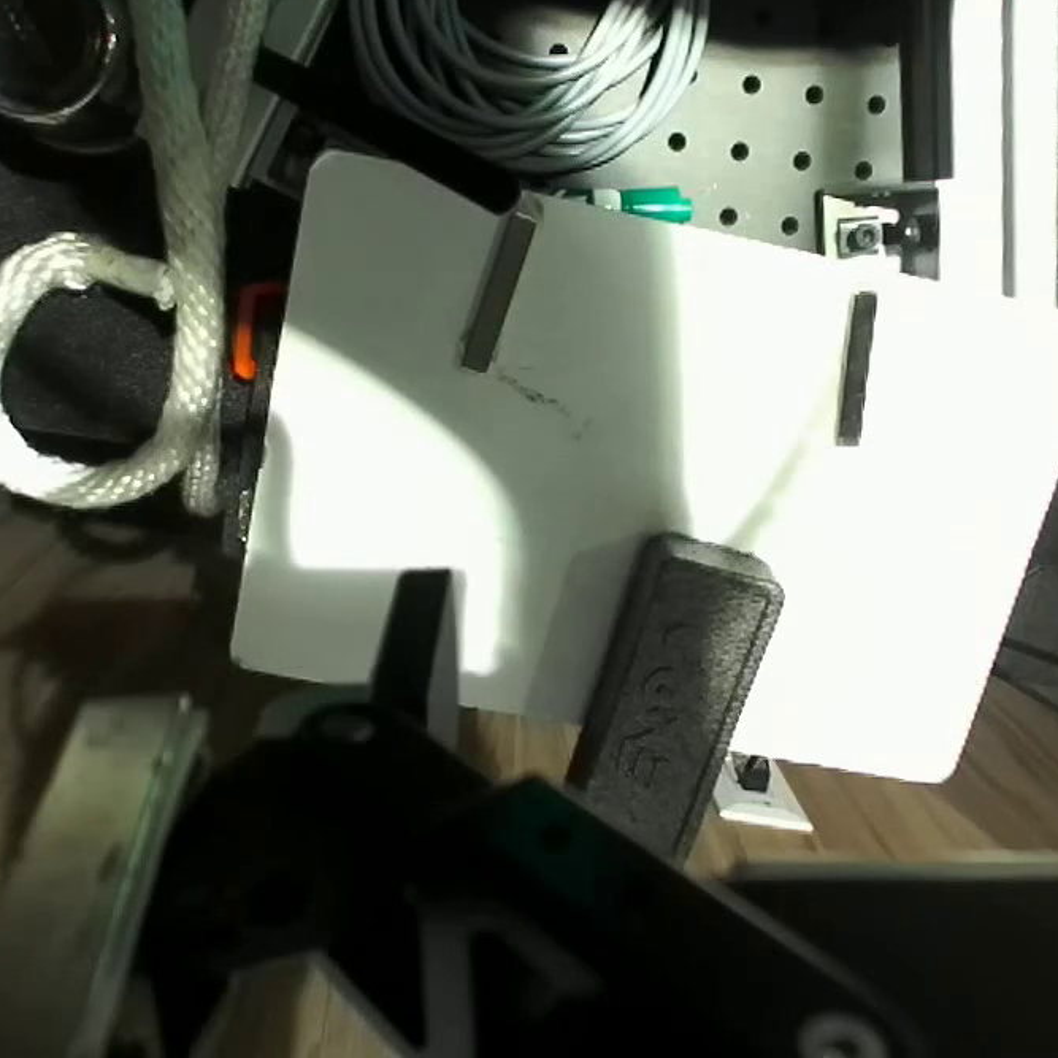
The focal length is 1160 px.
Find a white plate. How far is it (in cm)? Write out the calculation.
Pixel: (982, 440)
Edges: (273, 404), (1031, 554)
Size in pixels = √((1031 − 273)² + (554 − 404)²) = 773 px
True size ≈ 30.2 cm
Distance from the camera = focal length × true size ÷ size in pixels = 1160 × 30.2 ÷ 773 = 45.3 cm
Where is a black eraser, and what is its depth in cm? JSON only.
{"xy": [686, 678], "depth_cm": 44.0}
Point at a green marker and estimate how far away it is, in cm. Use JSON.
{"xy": [654, 202], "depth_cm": 44.9}
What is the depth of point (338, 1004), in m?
0.69
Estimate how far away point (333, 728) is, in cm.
11.1
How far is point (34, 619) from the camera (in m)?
1.11
